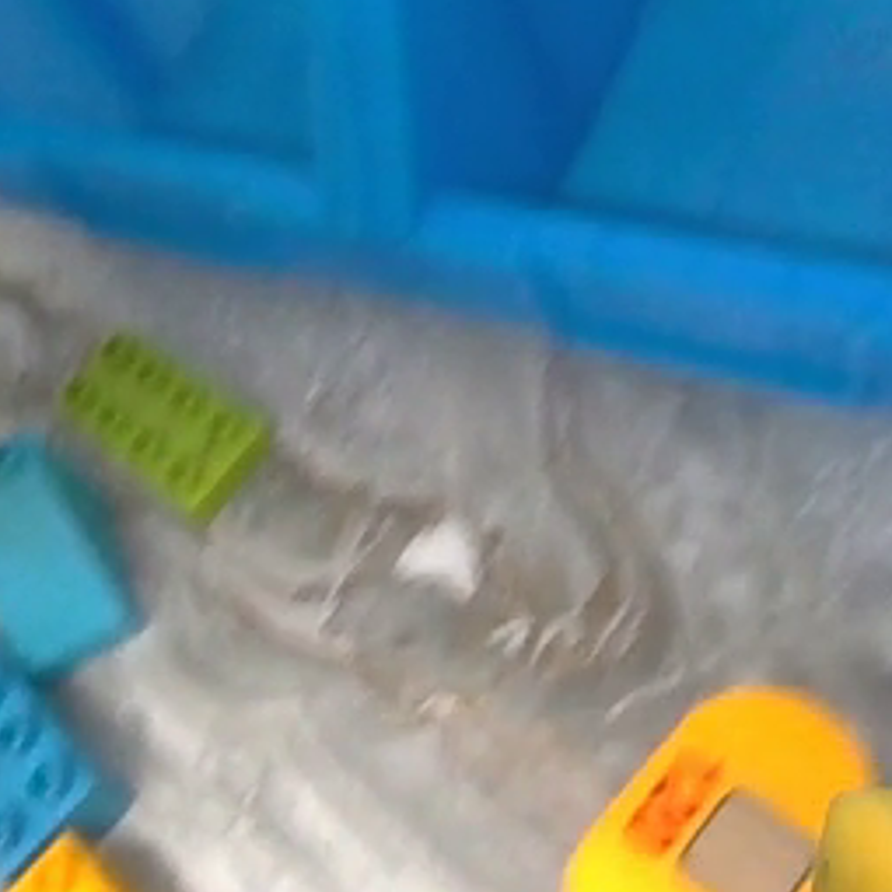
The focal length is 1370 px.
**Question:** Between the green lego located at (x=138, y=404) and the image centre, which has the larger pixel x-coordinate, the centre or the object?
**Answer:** the centre

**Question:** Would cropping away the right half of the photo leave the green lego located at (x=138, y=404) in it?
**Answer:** yes

